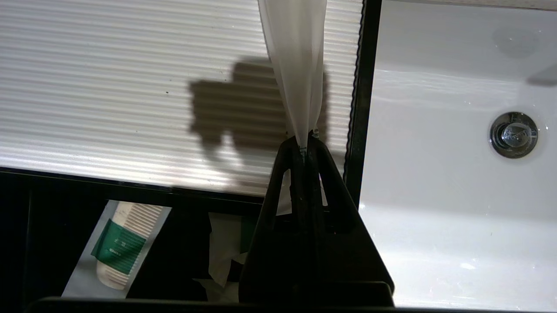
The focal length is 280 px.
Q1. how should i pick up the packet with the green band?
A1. pinch it gently by an edge of the wrapper so you don't crush what's inside.

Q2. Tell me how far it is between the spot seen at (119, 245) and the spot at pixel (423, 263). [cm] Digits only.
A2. 33.6

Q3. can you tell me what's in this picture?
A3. a black gripper is pinching a pale, thin, plastic-looking item over a ribbed white surface, with a white basin and its drain on the right and a packet with a green band in a dark area at the lower left.

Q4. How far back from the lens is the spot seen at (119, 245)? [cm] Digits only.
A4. 18.5

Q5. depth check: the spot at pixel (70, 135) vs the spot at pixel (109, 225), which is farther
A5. spot at pixel (109, 225)

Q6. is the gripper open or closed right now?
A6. it's closed, with its tips pinched together on something pale and thin.

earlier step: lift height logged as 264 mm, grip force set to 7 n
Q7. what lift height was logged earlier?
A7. 264 mm

